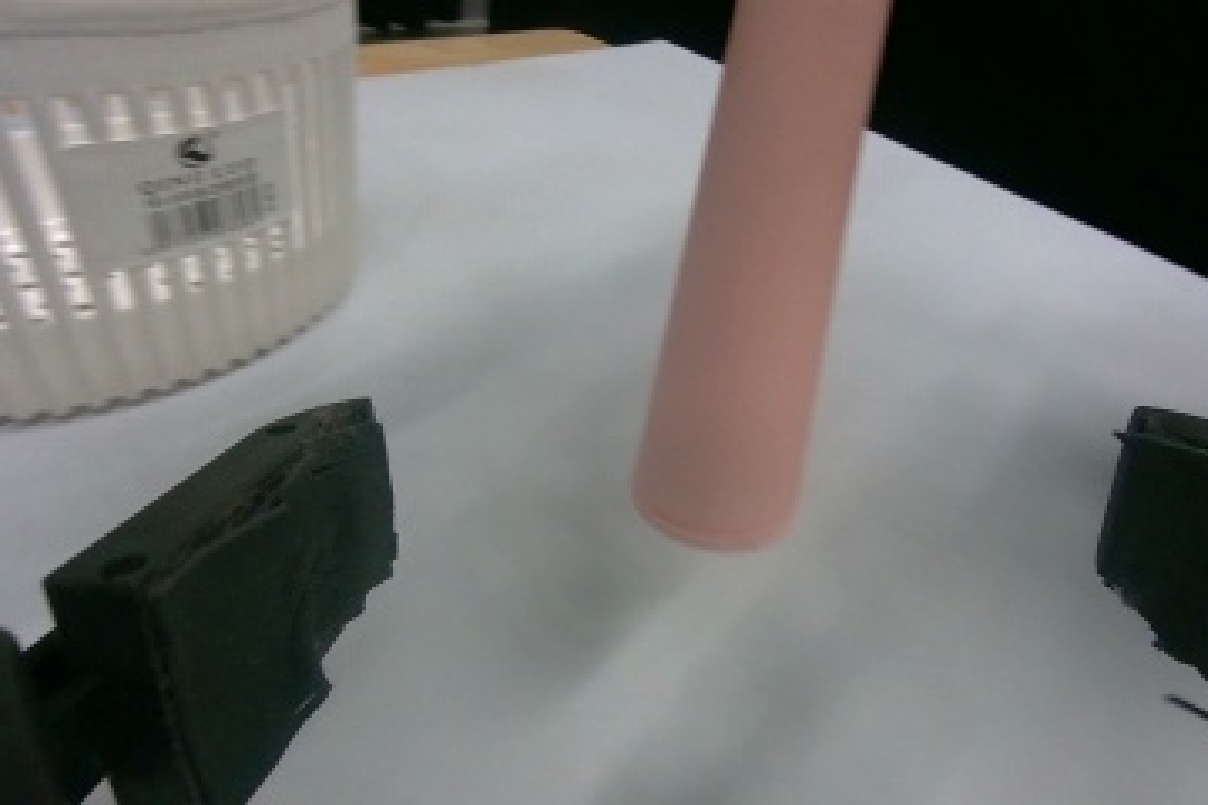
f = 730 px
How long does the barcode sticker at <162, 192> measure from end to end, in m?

0.05 meters

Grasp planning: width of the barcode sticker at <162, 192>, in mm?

26 millimeters

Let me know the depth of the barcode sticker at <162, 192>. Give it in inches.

6 inches

